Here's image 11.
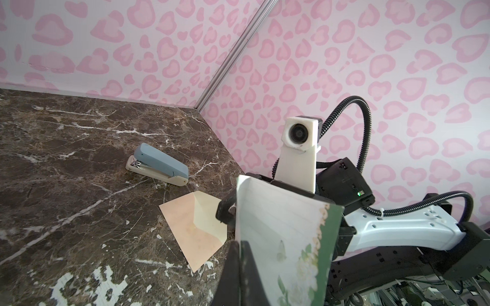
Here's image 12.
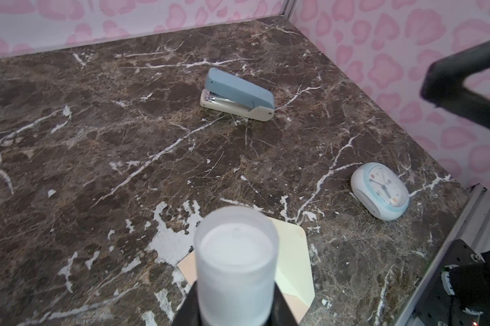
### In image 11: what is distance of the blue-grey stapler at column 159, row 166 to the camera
around 42.7 cm

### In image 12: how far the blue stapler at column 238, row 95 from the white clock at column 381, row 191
around 30.9 cm

